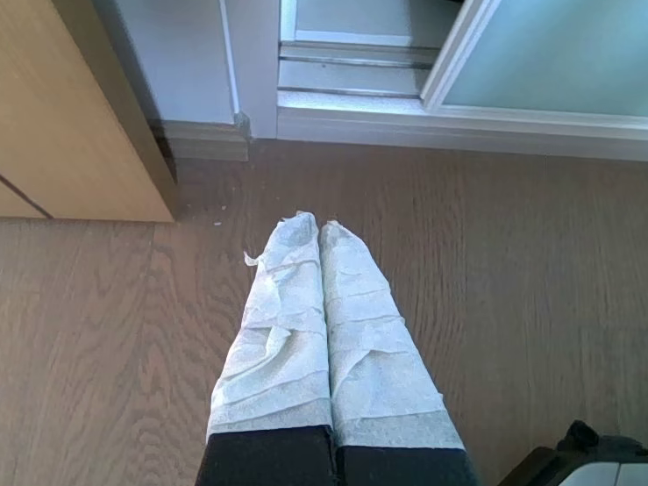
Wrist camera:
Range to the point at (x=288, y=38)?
~734 mm
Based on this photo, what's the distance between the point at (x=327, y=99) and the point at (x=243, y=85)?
~127 mm
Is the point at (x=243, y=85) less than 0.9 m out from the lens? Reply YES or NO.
YES
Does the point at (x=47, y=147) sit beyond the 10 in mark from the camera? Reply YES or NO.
YES
